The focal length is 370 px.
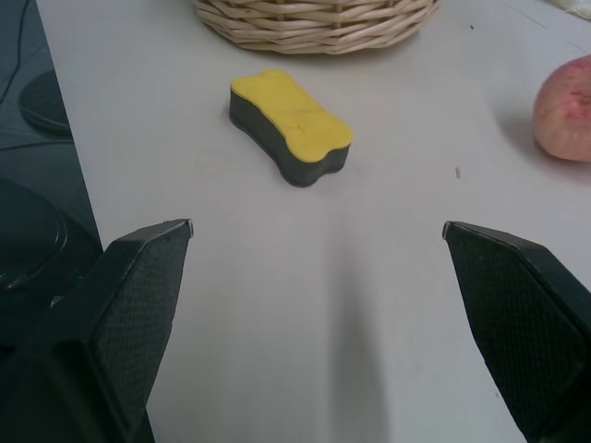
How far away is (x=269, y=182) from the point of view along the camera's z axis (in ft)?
0.644

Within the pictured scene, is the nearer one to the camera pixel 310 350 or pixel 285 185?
pixel 310 350

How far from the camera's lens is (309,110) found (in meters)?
0.193

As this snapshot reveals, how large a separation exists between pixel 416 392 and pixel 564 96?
17.3 centimetres

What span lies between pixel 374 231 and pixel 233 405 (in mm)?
101

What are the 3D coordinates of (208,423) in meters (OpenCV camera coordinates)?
(-0.027, 0.066, 0.119)

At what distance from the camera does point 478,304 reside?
0.276ft

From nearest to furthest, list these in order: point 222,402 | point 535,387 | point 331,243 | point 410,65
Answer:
1. point 535,387
2. point 222,402
3. point 331,243
4. point 410,65

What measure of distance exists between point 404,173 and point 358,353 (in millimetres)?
108

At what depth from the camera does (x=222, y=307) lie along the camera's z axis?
14.5 cm

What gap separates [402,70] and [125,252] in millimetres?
243

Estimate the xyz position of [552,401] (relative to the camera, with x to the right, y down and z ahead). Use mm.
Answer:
(44, 31, 61)

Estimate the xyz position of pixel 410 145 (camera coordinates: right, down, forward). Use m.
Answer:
(0.071, -0.045, 0.217)

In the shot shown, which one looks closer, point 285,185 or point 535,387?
point 535,387

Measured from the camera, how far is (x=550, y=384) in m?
0.061

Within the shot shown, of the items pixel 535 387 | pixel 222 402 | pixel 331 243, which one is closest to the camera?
pixel 535 387

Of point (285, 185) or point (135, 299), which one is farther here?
point (285, 185)

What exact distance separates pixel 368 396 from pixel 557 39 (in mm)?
351

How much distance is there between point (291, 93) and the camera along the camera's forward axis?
0.653 feet

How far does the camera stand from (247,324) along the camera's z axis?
143 millimetres

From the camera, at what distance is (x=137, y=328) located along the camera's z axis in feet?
0.218

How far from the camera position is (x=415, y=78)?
251 millimetres

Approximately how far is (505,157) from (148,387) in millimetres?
226
